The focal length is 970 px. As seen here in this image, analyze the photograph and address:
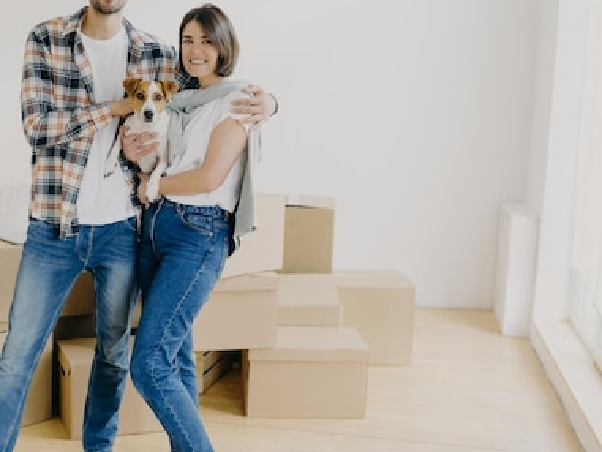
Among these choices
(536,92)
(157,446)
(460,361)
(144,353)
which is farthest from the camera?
(536,92)

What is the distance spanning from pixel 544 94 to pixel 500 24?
563 millimetres

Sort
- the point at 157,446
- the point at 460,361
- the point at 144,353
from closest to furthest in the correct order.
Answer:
the point at 144,353 < the point at 157,446 < the point at 460,361

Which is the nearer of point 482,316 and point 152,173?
point 152,173

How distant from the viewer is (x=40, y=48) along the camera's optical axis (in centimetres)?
276

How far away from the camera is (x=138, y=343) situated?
2693 millimetres

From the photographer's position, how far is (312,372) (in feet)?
12.5

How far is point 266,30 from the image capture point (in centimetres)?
565

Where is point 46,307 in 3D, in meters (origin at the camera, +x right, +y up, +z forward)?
(-0.76, -0.24, 2.87)

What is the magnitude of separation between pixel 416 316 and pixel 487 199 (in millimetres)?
818

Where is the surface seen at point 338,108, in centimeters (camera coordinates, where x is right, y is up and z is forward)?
(22, 68, 567)

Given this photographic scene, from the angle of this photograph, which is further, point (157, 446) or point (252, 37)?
point (252, 37)

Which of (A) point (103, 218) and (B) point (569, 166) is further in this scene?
(B) point (569, 166)

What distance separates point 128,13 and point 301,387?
286cm

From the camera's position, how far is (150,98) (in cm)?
269

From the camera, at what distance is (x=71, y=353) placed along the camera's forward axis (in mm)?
3467

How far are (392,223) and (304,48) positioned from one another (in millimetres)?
1144

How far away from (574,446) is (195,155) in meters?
1.88

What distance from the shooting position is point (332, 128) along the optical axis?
5.69m

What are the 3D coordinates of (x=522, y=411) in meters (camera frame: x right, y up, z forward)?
(0.89, -0.75, 4.00)

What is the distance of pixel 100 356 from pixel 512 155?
10.8ft

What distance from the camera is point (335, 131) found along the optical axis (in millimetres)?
5696

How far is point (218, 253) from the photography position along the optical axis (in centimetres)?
280
